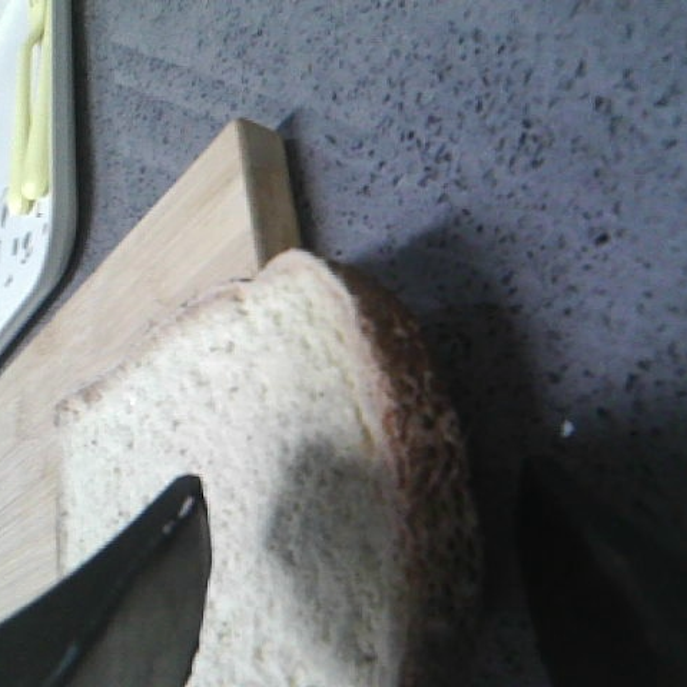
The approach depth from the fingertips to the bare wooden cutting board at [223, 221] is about 9.7 centimetres.
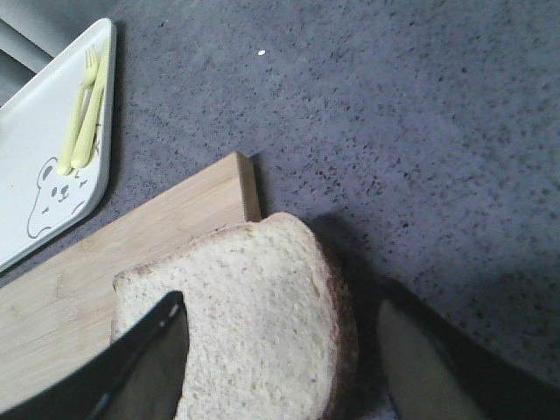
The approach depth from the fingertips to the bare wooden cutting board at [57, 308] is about 16.6 centimetres.
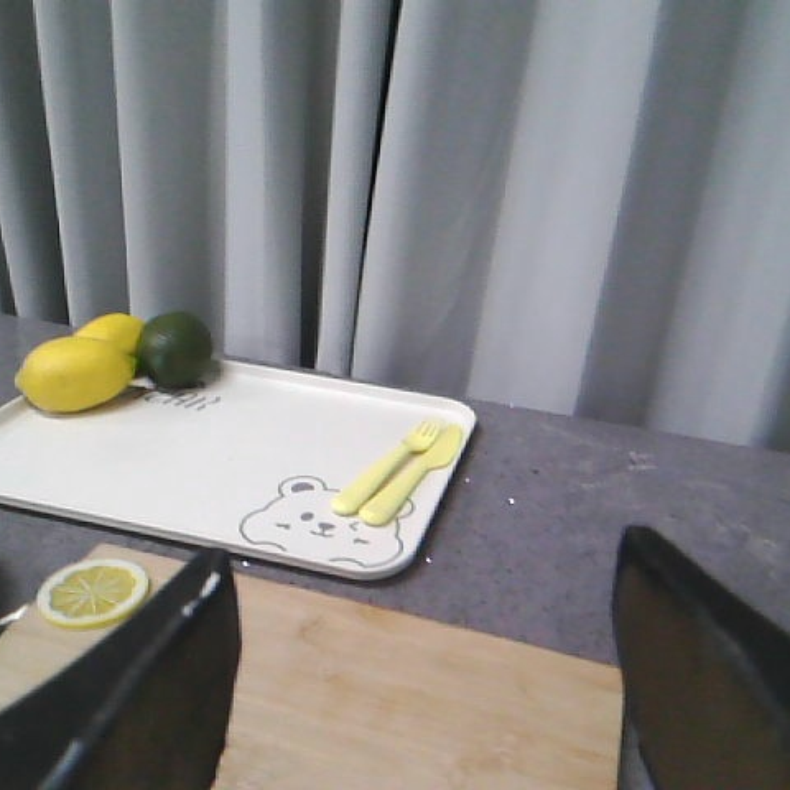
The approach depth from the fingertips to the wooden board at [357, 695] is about 23.4 centimetres.
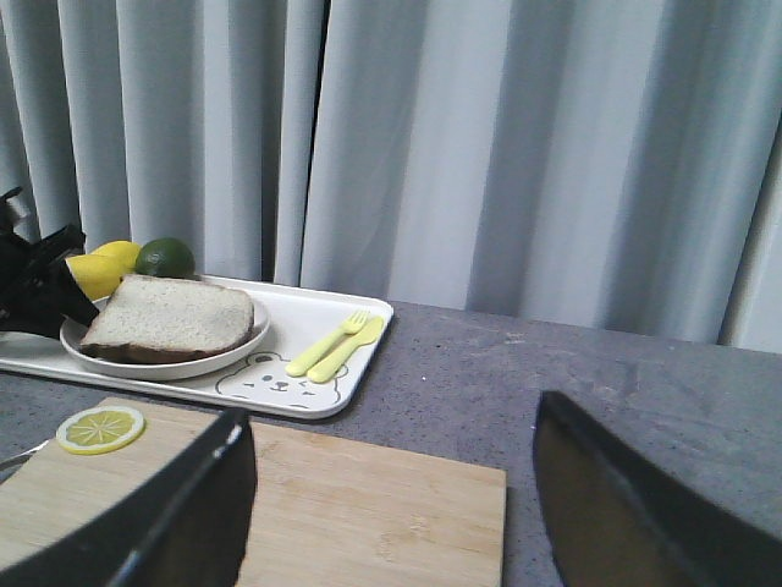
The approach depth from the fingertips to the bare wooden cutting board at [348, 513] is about 21.4 centimetres.
